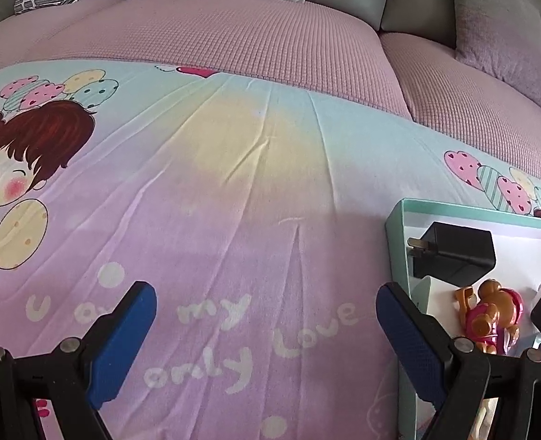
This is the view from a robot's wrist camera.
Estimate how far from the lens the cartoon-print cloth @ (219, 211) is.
~0.198 metres
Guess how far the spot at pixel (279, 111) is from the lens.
~0.268 metres
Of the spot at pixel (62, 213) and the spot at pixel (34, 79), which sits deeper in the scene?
the spot at pixel (34, 79)
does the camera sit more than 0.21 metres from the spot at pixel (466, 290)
nope
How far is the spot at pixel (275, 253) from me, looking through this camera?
~0.186 metres
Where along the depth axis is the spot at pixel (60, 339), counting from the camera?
~0.131 metres
